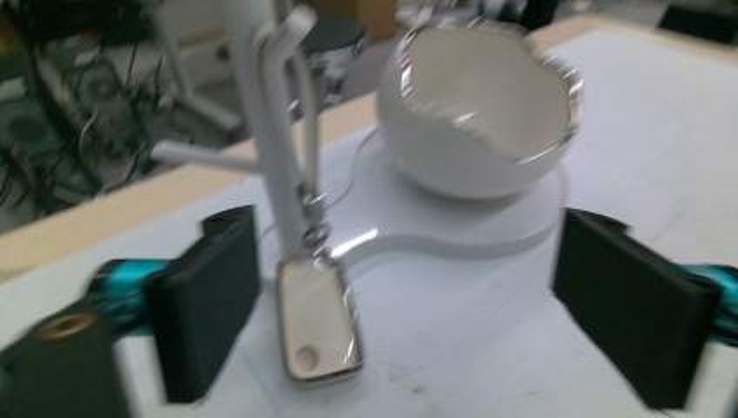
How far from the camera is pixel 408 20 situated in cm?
243.1

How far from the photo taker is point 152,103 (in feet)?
5.316

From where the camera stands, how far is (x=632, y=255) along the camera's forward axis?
7.1 centimetres

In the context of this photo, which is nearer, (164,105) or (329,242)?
(329,242)

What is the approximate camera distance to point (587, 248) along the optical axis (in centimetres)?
8.3

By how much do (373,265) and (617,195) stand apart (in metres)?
0.209

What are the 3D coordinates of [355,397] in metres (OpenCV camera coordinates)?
(-0.007, 0.095, 0.189)

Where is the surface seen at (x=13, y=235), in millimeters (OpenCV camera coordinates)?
(-277, 21, 291)

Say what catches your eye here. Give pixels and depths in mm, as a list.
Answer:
- post (270, 131): 172 mm
- small rectangular silver pendant (317, 321): 213 mm

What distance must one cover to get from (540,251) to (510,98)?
0.391 feet

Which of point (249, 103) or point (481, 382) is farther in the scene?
point (481, 382)

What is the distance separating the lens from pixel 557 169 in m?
0.304

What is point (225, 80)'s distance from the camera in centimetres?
183.5

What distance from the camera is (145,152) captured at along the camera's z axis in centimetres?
139.4

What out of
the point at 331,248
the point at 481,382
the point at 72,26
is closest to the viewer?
the point at 481,382

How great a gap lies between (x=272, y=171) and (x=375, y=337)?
0.351 feet

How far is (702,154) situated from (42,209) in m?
1.575

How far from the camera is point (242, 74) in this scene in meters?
0.151
